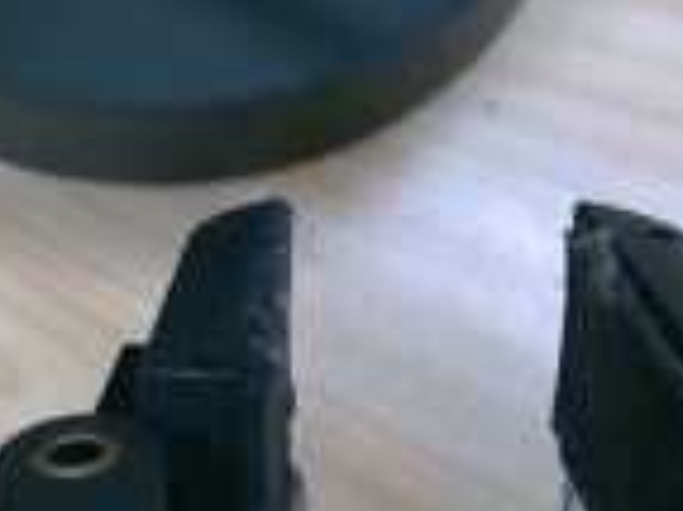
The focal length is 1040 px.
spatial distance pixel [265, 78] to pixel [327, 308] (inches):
1.7
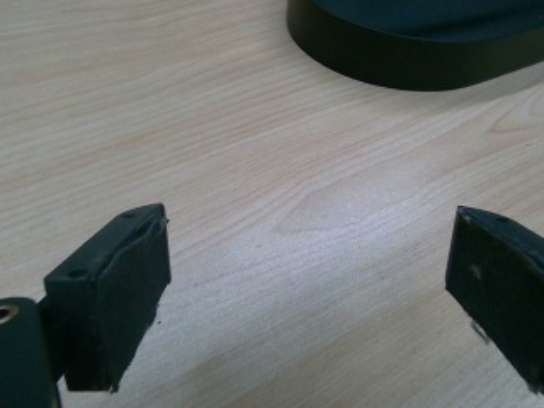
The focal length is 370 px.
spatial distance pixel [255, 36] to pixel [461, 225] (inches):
7.8
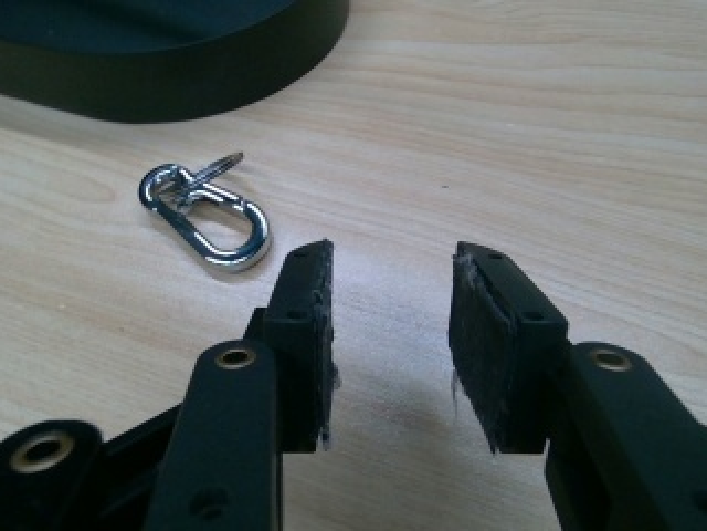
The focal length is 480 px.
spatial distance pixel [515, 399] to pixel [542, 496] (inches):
2.0
